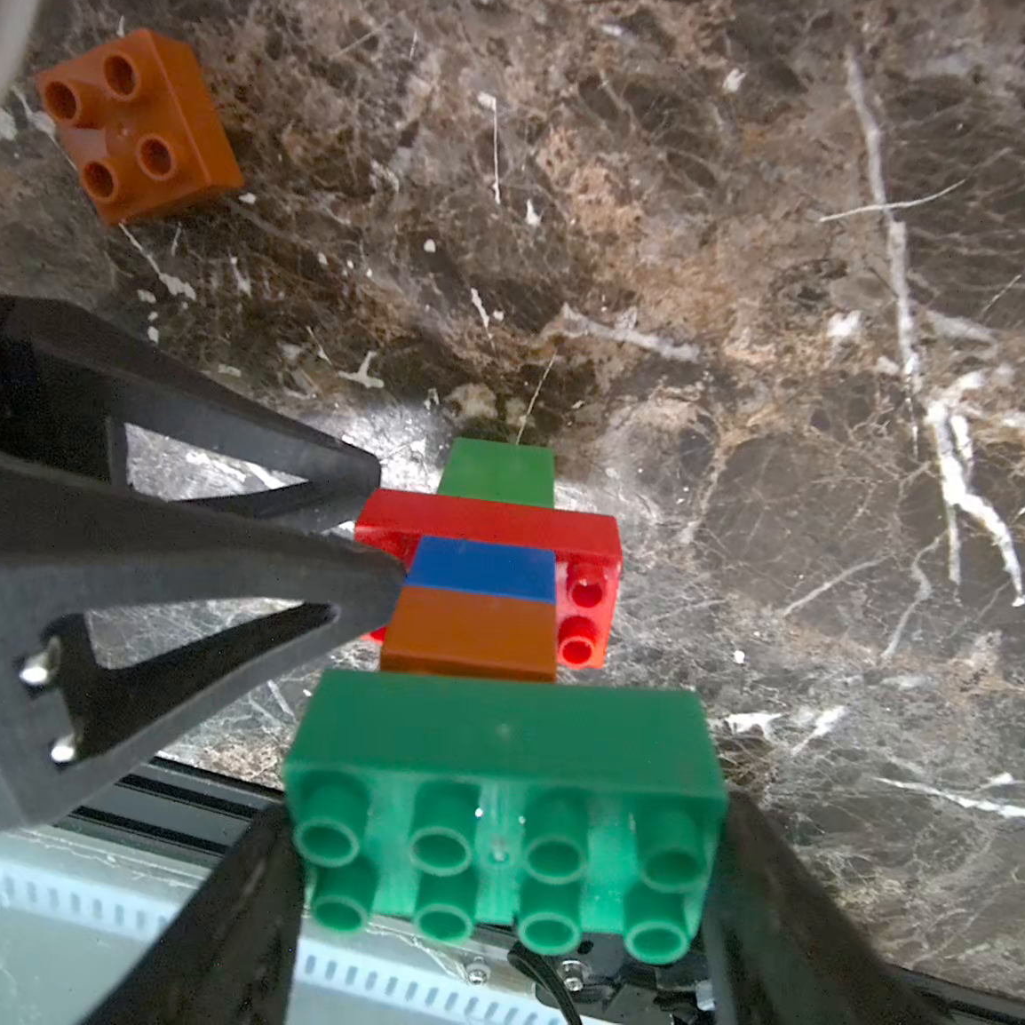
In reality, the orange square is 0.037m wide.
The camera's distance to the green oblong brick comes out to 0.090m.
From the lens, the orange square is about 0.142m away.
